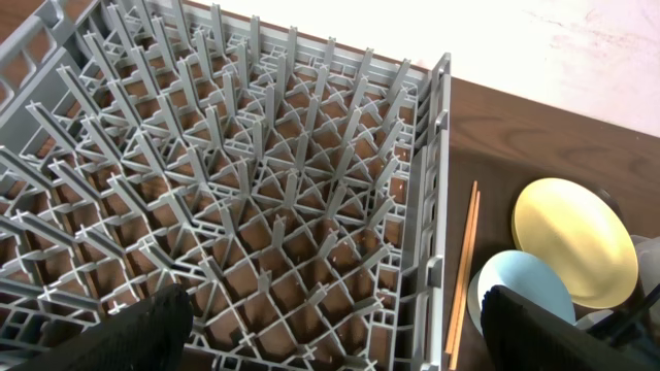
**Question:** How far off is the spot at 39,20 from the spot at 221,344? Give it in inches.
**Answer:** 16.0 in

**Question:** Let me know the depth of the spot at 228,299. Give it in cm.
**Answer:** 34.9 cm

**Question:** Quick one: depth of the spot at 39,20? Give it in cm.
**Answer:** 36.8 cm

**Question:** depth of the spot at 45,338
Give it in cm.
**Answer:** 30.9 cm

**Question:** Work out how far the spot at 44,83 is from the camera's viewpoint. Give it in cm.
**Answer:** 38.9 cm

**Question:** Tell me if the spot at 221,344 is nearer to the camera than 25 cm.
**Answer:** No

